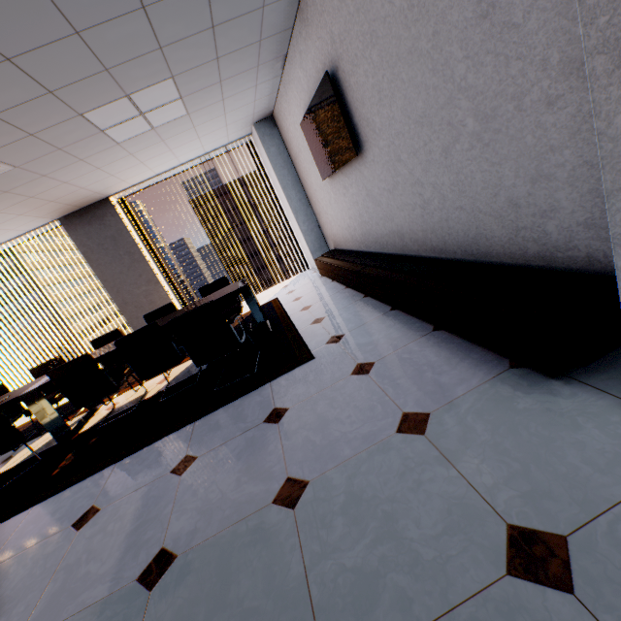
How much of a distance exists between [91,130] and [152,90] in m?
0.86

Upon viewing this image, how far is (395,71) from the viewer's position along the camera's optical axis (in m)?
2.24

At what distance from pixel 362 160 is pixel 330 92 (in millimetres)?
711

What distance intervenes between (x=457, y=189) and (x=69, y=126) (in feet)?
12.6

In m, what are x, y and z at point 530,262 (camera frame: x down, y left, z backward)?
(-0.30, -1.37, -1.93)

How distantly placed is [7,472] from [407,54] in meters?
5.81

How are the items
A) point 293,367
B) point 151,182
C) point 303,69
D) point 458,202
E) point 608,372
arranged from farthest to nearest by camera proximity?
1. point 151,182
2. point 303,69
3. point 293,367
4. point 458,202
5. point 608,372

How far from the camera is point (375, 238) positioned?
13.0 ft

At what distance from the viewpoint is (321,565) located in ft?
4.05

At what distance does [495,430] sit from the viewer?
1444 millimetres

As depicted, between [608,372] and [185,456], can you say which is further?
[185,456]

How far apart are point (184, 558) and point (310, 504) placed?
0.68 metres

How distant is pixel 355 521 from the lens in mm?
1337

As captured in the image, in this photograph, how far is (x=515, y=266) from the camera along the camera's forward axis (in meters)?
2.06

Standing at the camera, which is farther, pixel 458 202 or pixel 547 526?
pixel 458 202

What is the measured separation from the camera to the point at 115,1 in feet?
6.91

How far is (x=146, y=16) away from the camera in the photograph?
2332 mm

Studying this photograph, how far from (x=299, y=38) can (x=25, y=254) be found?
76.0 metres

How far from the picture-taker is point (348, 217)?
454 centimetres

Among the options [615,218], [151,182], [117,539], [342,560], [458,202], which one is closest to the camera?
[615,218]

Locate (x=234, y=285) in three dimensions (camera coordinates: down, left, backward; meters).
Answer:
(-0.34, 1.05, -4.28)

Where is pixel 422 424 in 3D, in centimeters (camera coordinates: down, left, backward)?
(61, -60, -166)

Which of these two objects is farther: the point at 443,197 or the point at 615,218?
the point at 443,197
